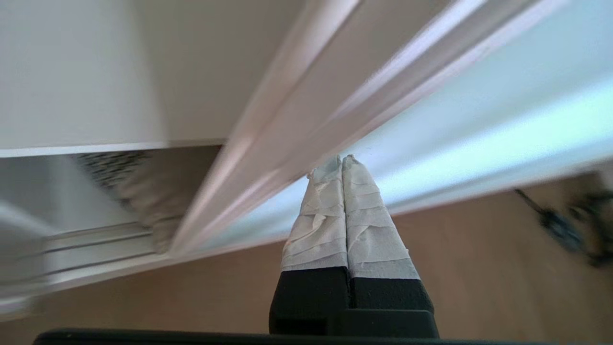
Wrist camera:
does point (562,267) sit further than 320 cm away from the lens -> No.
